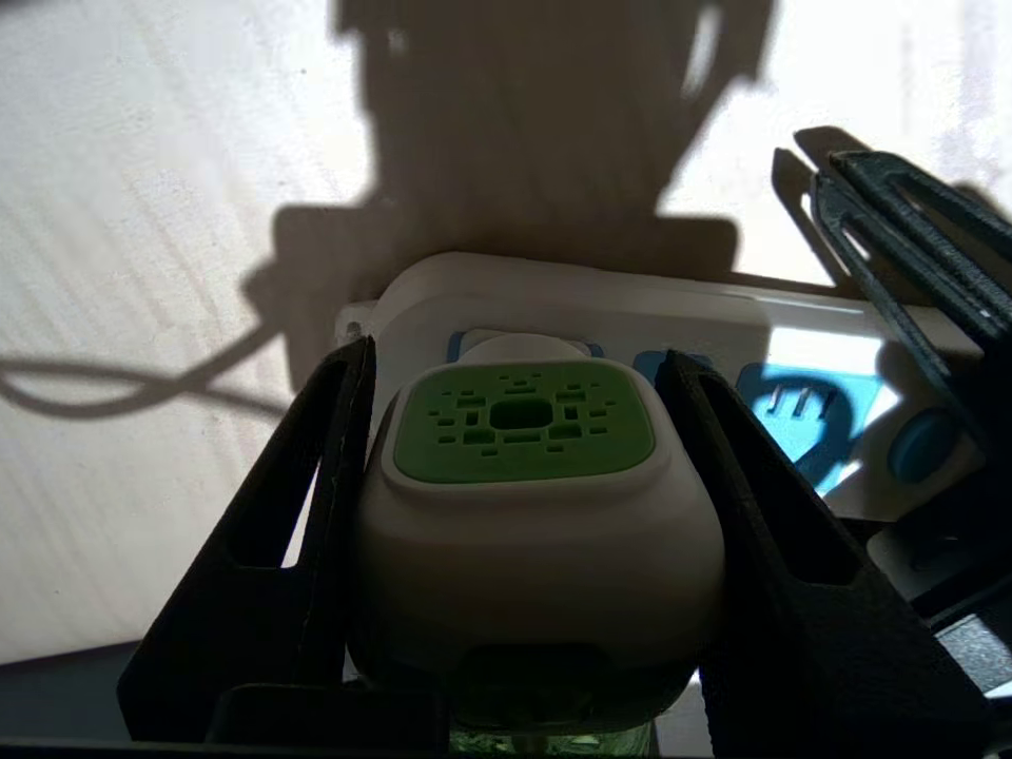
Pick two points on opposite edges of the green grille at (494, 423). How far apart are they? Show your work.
Actual size ~ 3.5 cm
Endpoints: (399, 427), (647, 417)
Size in pixels = sqrt((647 - 399)**2 + (427 - 417)**2) = 248 px
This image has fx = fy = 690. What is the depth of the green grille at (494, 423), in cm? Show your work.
Distance from the camera = focal length * actual size / size in pixels = 690 * 3.5 / 248 = 9.7 cm
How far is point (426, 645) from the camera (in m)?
0.084
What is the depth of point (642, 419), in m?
0.097
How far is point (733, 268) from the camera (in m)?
0.181
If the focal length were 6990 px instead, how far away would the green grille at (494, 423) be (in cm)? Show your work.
Distance from the camera = focal length * actual size / size in pixels = 6990 * 3.5 / 248 = 98.6 cm
